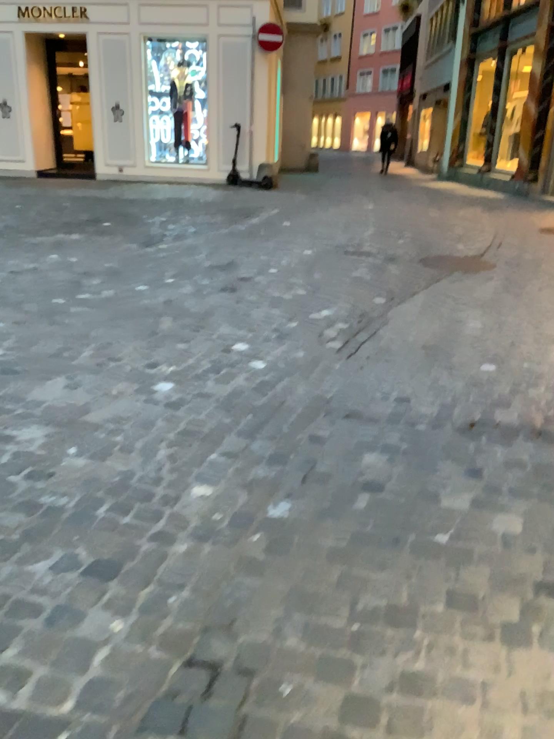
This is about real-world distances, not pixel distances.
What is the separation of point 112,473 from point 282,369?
4.22 ft

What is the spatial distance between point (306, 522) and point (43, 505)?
0.89 meters

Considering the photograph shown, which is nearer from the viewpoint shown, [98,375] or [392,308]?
[98,375]

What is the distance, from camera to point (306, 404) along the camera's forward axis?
2.93 m

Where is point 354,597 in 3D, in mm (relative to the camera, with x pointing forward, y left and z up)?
(1691, -218, -651)

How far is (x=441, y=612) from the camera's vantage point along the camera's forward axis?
1.63 metres

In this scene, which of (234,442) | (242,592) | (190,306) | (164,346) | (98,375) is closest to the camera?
(242,592)

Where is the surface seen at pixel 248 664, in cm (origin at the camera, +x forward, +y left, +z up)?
(149, 7, -74)

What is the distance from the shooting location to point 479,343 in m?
3.69

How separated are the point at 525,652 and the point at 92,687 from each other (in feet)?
3.42

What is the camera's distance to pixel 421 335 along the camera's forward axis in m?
3.89

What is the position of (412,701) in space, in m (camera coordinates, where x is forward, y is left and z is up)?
(1.38, -0.31, -0.76)

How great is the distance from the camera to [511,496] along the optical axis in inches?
84.1

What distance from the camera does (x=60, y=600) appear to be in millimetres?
1679

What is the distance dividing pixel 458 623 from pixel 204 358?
7.10ft

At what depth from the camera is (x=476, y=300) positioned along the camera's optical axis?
4.63 m

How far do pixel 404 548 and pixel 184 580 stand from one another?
0.67 meters

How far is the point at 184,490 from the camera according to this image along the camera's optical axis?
7.24ft

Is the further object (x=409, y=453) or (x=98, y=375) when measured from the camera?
(x=98, y=375)

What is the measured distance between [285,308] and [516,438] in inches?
86.6

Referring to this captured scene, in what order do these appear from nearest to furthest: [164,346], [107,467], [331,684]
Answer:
[331,684] < [107,467] < [164,346]

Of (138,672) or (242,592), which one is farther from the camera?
(242,592)

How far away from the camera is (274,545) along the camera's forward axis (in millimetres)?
1921
